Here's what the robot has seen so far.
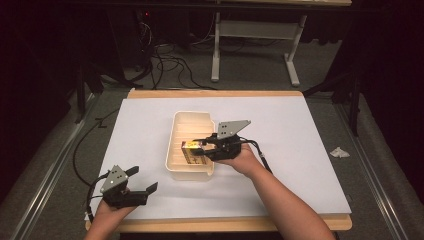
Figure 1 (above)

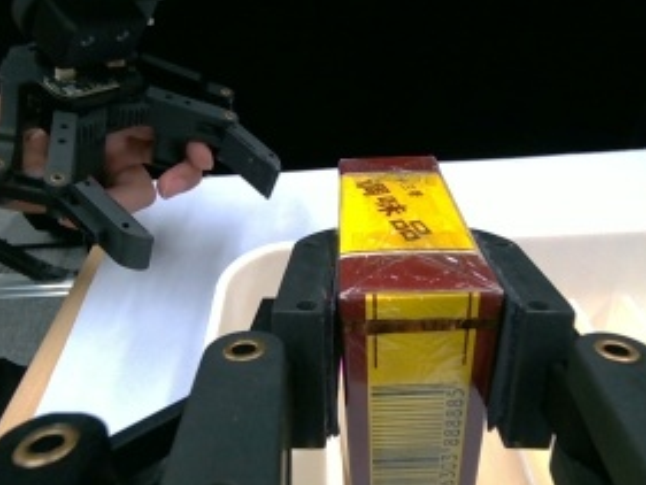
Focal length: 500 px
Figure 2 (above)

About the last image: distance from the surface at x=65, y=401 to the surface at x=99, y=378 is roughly 1.9 cm
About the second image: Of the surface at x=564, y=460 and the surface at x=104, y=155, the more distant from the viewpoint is the surface at x=104, y=155.
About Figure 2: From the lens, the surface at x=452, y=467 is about 9.4 cm away.
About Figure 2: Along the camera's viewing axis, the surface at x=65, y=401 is 26.5 cm out.
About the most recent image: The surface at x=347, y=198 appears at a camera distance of 11.3 cm.
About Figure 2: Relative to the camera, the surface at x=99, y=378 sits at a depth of 27.5 cm.
